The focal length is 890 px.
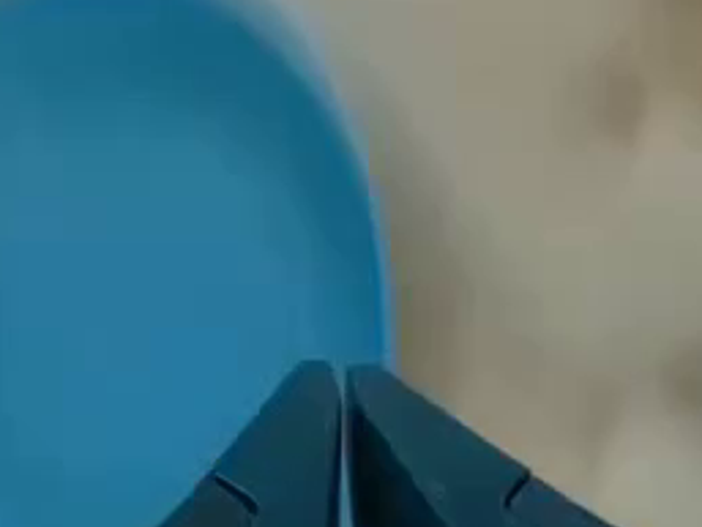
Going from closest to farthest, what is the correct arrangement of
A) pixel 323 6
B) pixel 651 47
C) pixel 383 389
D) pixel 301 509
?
pixel 301 509 → pixel 383 389 → pixel 651 47 → pixel 323 6

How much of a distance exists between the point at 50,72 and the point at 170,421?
0.424 ft

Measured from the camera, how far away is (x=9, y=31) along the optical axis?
307 mm

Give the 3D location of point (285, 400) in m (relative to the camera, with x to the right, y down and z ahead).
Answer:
(-0.007, 0.014, 0.093)

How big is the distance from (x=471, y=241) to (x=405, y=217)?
0.021 metres

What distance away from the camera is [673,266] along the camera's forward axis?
9.22 inches

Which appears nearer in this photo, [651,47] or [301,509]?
[301,509]

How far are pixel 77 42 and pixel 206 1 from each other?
5.2 centimetres

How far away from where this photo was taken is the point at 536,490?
0.074m

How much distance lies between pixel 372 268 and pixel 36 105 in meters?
0.141

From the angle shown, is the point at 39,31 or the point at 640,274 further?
the point at 39,31

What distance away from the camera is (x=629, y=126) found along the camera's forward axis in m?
0.237

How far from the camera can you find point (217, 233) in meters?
0.284

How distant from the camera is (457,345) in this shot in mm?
257

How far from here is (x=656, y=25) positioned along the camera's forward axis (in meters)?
0.234

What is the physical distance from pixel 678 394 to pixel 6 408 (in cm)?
22.4

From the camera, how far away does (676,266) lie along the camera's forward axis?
23.4 centimetres

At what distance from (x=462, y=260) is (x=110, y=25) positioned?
0.468 ft

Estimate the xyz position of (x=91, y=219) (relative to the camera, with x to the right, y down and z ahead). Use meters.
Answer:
(-0.091, -0.015, 0.303)

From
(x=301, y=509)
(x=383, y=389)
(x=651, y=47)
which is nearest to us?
(x=301, y=509)

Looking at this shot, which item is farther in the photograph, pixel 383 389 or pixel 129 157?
pixel 129 157

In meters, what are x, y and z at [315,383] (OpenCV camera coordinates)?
(-0.004, 0.013, 0.098)

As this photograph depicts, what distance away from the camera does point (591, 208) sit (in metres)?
0.242
